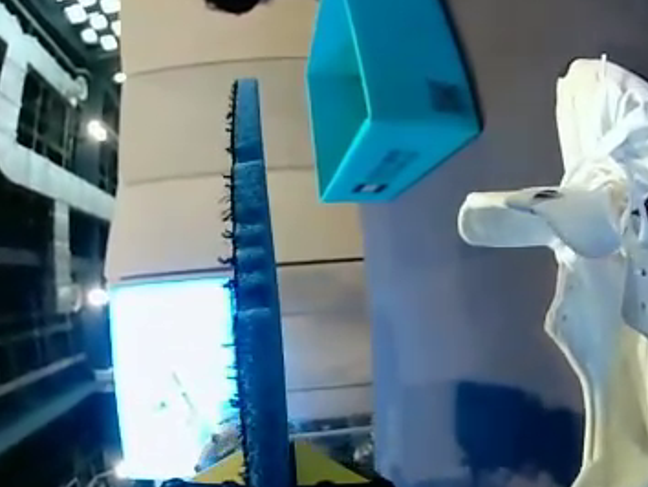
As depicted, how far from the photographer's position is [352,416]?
2068 mm

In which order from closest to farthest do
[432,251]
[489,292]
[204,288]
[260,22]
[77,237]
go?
[489,292] < [432,251] < [204,288] < [260,22] < [77,237]

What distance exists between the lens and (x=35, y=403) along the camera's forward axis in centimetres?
400.3

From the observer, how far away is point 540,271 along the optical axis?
339 millimetres

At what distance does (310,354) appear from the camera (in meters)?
2.02

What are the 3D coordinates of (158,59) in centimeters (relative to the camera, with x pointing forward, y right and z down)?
(217.6, -103.2, -125.7)

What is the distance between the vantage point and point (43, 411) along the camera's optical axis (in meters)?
4.11

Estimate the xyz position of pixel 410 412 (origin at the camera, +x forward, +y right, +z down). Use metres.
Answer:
(0.680, 0.175, 0.319)

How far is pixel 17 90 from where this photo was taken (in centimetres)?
379.8

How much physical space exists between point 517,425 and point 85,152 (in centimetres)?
666.8

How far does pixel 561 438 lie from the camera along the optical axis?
0.28m

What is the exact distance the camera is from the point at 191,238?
1.98 metres

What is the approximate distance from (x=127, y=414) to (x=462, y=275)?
6.005ft

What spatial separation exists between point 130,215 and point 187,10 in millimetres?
1466

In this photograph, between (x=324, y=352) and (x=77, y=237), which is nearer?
(x=324, y=352)

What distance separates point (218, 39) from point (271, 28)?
0.35 m

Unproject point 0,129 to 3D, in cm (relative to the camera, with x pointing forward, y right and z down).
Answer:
(360.1, -410.8, -173.4)

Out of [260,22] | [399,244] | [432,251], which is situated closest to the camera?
[432,251]

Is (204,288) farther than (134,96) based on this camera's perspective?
No

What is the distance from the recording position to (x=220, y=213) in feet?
6.71

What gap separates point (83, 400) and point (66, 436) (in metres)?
0.72

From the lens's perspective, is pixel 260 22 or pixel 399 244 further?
pixel 260 22

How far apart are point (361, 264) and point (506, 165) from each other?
1.70 meters
